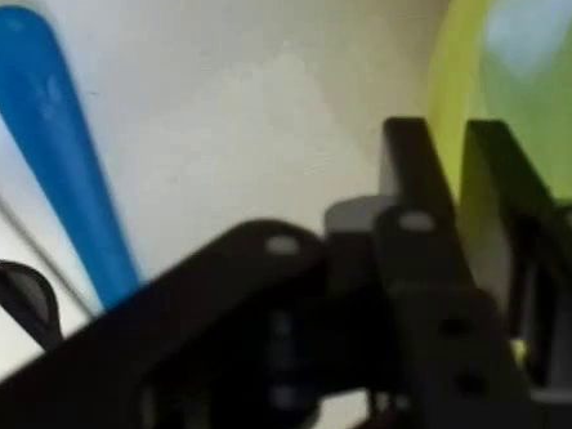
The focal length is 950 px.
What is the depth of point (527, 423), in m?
0.082
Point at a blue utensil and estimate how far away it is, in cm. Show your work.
Position in the image: (19, 61)
Edges: (31, 168), (92, 138)
Apparent size = √((92 - 31)² + (168 - 138)²) = 68 px
Physical size ≈ 1.9 cm
Distance = focal length × physical size / apparent size = 950 × 1.9 / 68 = 26.5 cm
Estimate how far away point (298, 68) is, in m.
0.261
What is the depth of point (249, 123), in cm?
26.4
